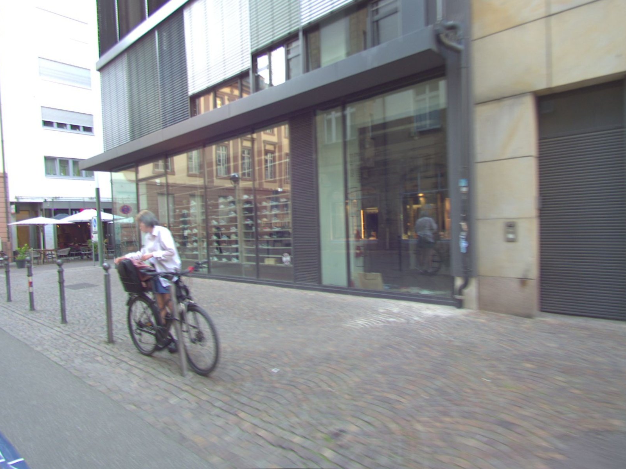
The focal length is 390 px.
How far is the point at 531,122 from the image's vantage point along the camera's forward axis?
5606 mm

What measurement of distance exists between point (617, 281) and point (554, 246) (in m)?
0.81

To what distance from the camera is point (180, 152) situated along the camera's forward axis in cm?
1232

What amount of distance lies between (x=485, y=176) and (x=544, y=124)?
1.02 metres

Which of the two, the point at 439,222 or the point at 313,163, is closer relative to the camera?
the point at 313,163

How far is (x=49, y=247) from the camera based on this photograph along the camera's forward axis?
22.6m

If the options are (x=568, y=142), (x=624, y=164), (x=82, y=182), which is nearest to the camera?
(x=624, y=164)

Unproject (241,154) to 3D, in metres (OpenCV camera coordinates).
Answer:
(-1.77, -1.92, 9.52)

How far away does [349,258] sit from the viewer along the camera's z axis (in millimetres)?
7659

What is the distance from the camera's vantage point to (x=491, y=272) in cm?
599

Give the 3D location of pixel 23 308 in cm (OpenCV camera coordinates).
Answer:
(-618, 154, 804)

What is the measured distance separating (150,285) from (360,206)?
16.1 ft

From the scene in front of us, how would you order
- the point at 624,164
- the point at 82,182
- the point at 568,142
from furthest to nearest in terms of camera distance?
the point at 82,182 → the point at 568,142 → the point at 624,164

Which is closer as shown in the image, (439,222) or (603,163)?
(603,163)

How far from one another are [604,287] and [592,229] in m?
0.76

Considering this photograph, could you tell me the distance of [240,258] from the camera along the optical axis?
12.2m

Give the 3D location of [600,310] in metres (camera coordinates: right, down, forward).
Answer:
(3.85, 1.00, 5.44)

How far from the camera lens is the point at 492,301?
602 centimetres

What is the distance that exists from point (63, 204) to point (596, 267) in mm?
26156

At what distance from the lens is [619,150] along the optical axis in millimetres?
5240

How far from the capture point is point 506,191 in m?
5.80

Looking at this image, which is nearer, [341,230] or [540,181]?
[540,181]

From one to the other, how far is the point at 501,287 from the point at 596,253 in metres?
1.23
